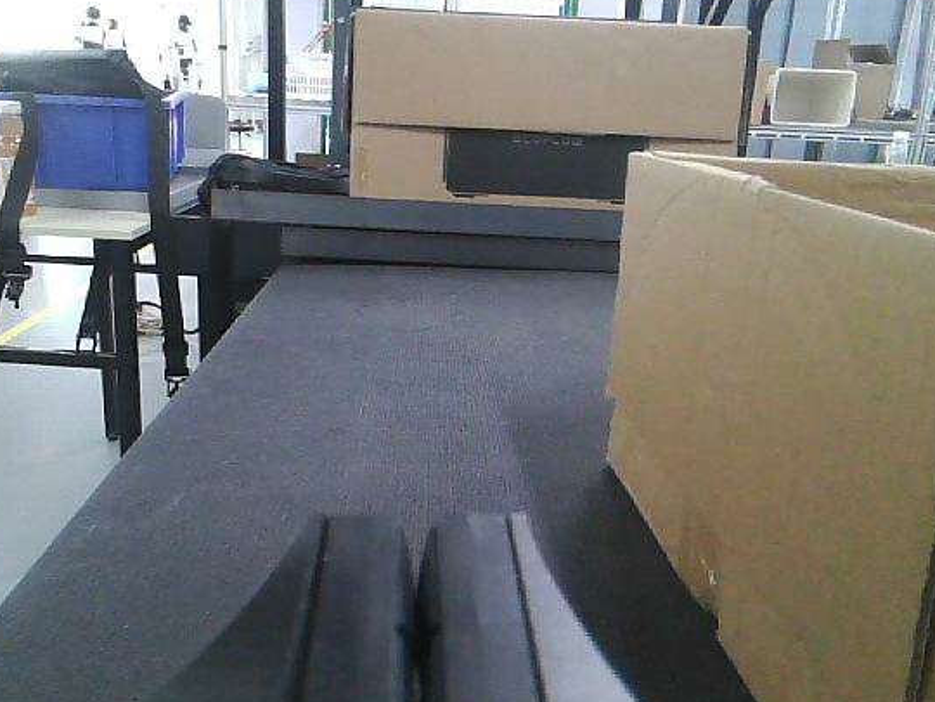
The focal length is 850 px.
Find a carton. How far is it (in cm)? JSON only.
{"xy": [579, 89], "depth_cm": 111.0}
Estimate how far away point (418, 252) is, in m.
1.127
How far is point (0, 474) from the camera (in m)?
2.273
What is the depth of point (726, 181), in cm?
35.1
